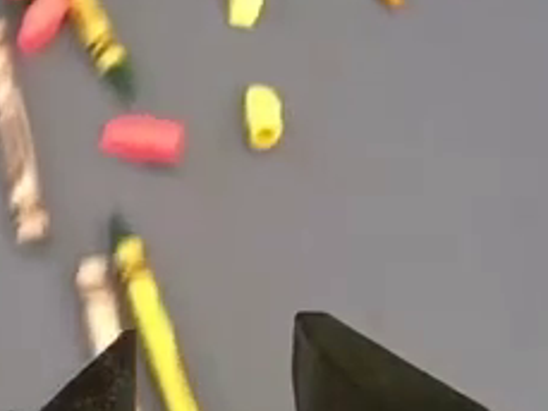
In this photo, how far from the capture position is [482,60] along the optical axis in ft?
1.076

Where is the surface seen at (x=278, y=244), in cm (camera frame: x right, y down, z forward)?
(0.0, 1.3, 25.7)

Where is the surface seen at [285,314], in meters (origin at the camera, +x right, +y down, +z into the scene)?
(0.003, 0.034, 0.247)

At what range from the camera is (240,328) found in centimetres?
23.9

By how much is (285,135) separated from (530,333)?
0.345ft

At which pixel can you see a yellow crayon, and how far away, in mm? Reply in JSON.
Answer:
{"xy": [166, 369], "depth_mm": 219}

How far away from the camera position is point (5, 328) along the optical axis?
211 millimetres

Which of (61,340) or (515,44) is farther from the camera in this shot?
(515,44)

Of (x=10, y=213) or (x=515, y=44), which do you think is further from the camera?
(x=515, y=44)

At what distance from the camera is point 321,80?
0.293 m

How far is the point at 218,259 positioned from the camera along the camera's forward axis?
0.808 ft

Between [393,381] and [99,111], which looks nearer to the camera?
[393,381]

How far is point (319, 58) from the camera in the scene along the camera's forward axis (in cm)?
29.7

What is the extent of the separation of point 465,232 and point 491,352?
42mm

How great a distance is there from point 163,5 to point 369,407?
8.99 inches

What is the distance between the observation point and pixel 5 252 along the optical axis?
0.723 ft

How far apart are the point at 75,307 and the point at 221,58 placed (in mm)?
109

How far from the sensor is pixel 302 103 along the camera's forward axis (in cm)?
28.5
